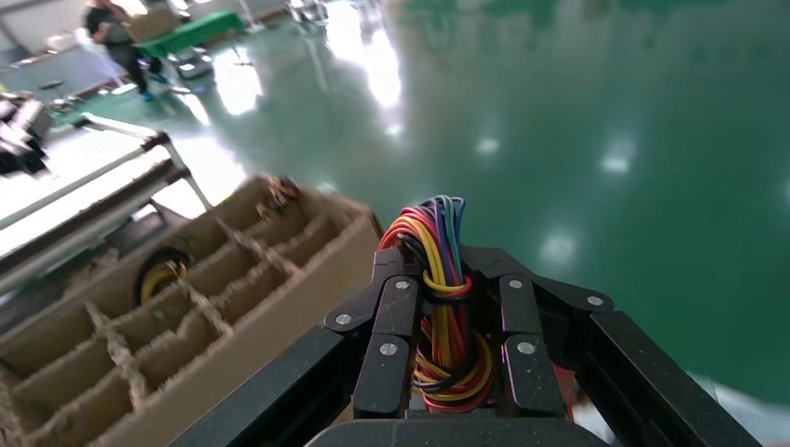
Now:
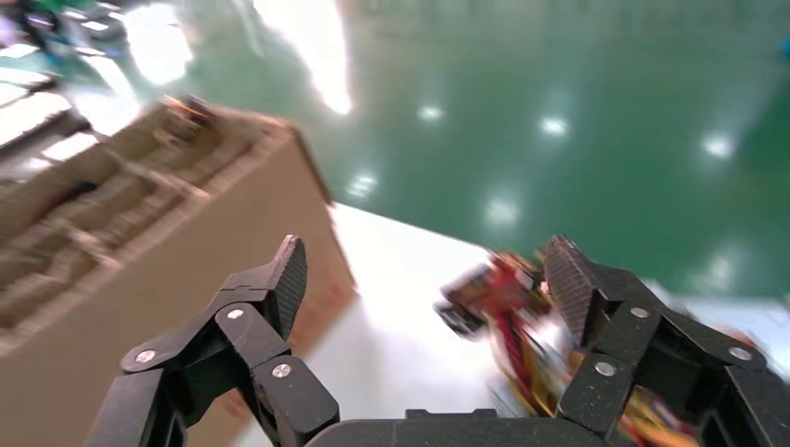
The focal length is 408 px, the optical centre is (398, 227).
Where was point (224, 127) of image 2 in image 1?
[310, 205]
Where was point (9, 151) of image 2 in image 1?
[123, 197]
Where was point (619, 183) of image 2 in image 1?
[683, 228]
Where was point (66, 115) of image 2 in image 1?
[169, 164]
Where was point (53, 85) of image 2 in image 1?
[162, 140]
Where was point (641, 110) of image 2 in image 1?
[710, 148]
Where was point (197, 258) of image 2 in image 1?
[289, 325]
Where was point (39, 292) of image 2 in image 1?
[170, 348]
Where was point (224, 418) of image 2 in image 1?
out of view
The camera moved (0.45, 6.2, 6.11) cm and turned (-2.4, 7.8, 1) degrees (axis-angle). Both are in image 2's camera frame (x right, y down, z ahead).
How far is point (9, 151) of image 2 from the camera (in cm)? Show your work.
Match in image 1: (123, 197)
Lens distortion: small
Without the rotation = (123, 197) rotated by (2.4, -7.8, -1) degrees = (31, 181)
Disparity in y = 181 - 151 = 30 px
Pixels from centre = 181 - 227 = -46 px
Depth = (focal length × move down - pixels from centre × move ahead) / disparity = (408 × 6.2 - (-46) × 6.11) / 30 = (2529.6 - (-281.06)) / 30 = 2810.66 / 30 = 93.7 cm
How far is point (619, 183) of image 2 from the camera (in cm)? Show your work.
Match in image 1: (683, 228)
Lens distortion: small
Without the rotation = (683, 228) rotated by (2.4, -7.8, -1) degrees = (607, 207)
Disparity in y = 207 - 183 = 24 px
Pixels from centre = 207 - 227 = -20 px
Depth = (focal length × move down - pixels from centre × move ahead) / disparity = (408 × 6.2 - (-20) × 6.11) / 24 = (2529.6 - (-122.2)) / 24 = 2651.8 / 24 = 110.5 cm
